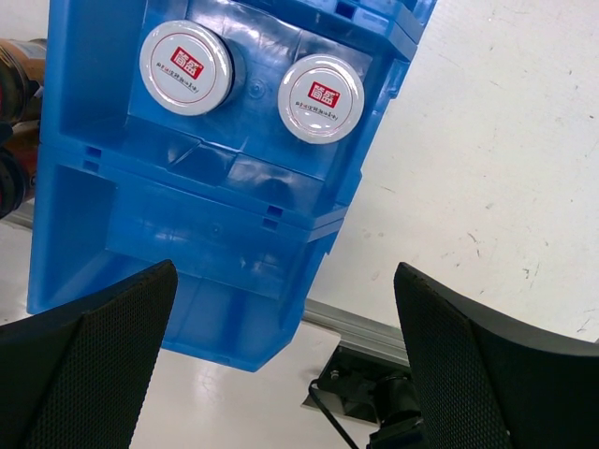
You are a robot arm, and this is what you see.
farther target (the spot at pixel (452,139), the white-capped bottles located at (184,66)) ... The spot at pixel (452,139)
the spot at pixel (280,410)/the spot at pixel (450,418) closer to camera ... The spot at pixel (450,418)
straight-line distance the spot at pixel (483,314) to the white-capped bottles located at (184,66) ... 23.8 cm
the spot at pixel (57,218) to the spot at pixel (450,418) dist ... 30.4 cm
